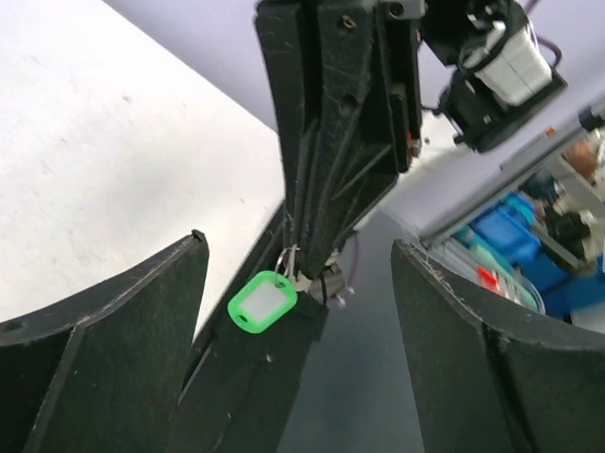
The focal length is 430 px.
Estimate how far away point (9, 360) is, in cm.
5.4
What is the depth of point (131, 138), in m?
0.678
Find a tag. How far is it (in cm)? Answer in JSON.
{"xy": [268, 297], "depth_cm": 19.5}
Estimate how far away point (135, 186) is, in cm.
63.1
